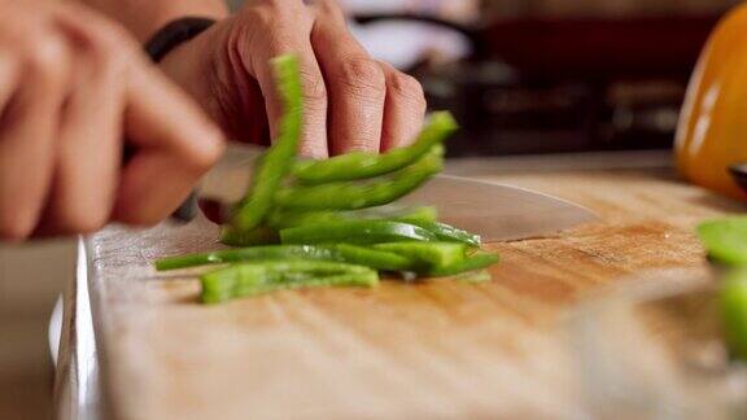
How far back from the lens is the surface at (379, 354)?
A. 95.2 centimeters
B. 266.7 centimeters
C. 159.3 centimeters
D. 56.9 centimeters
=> D
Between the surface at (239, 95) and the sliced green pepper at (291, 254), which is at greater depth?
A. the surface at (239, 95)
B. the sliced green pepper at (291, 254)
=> A
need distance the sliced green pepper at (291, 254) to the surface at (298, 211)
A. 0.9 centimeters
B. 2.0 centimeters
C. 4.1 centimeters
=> C
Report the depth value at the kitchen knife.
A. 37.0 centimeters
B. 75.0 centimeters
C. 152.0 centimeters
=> B
